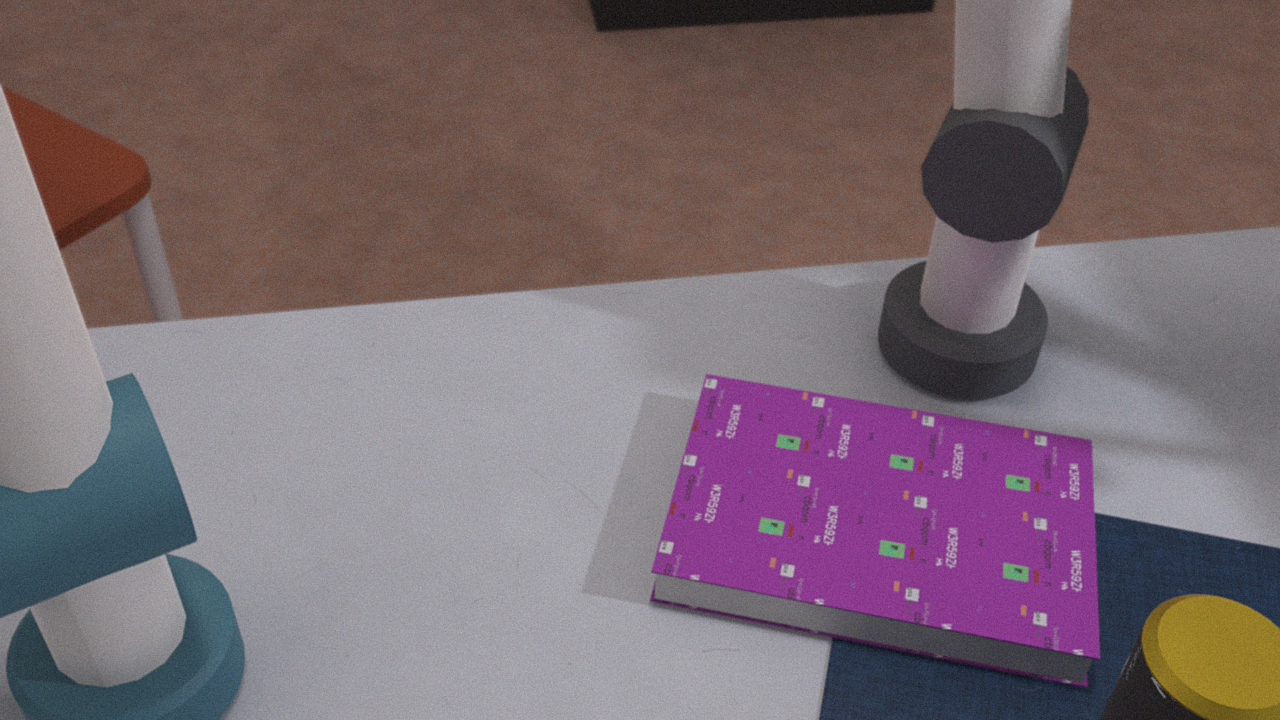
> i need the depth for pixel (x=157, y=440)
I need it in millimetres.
approx. 482 mm
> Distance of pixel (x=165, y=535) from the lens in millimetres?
approx. 491 mm
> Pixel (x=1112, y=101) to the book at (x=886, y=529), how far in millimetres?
approx. 1830 mm
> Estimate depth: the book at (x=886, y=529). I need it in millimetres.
approx. 625 mm
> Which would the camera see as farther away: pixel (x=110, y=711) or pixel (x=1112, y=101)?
pixel (x=1112, y=101)
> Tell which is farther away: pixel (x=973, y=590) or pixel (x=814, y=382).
pixel (x=814, y=382)
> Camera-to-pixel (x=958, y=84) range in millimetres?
approx. 636 mm
